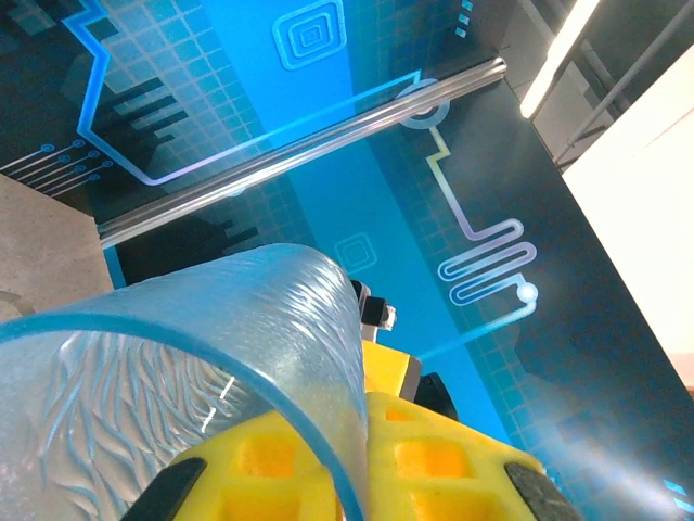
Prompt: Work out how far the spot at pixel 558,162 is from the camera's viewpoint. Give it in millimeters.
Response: about 2935 mm

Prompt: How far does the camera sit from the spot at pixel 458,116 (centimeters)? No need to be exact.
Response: about 92 cm

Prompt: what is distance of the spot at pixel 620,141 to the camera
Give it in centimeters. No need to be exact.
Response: about 222 cm

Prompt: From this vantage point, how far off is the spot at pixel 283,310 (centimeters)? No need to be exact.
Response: about 9 cm

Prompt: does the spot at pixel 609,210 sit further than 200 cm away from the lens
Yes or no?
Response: yes

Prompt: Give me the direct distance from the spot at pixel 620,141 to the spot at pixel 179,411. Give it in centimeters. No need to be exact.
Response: about 267 cm

